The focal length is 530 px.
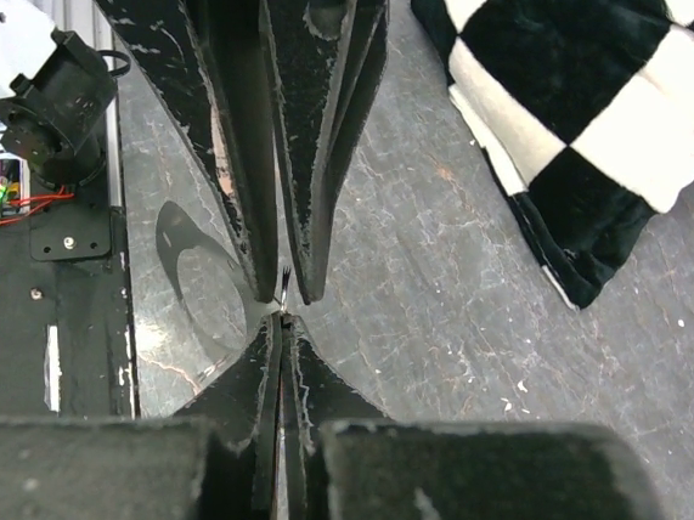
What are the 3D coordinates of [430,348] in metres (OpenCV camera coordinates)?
(0.077, 0.083, 0.506)

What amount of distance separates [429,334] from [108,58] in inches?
16.91

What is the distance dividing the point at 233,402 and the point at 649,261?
2.042ft

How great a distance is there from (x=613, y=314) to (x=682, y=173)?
149mm

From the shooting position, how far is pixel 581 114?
1.636 ft

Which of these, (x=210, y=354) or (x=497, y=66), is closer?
(x=210, y=354)

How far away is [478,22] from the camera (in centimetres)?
52.9

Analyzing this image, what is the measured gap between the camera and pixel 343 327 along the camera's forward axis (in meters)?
0.491

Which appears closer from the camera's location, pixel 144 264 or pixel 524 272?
pixel 144 264

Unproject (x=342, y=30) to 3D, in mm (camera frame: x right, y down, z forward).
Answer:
(-1, -44, 103)

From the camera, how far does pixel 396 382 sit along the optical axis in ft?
1.594

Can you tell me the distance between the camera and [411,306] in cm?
51.6

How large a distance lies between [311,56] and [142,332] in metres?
0.395

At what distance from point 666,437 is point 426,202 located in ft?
1.057

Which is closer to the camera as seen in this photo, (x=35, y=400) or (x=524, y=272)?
(x=35, y=400)

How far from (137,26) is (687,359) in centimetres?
62.6

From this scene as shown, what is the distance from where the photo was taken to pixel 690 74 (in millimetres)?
468

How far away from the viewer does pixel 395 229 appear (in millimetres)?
541

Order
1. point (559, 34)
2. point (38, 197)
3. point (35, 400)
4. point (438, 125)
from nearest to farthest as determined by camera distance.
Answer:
point (35, 400)
point (38, 197)
point (559, 34)
point (438, 125)

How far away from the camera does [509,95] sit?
53.0 centimetres

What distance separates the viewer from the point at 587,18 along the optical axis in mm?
475

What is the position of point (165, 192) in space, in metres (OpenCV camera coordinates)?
(-0.175, -0.065, 0.493)

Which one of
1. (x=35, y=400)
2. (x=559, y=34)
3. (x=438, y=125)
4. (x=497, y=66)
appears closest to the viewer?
(x=35, y=400)
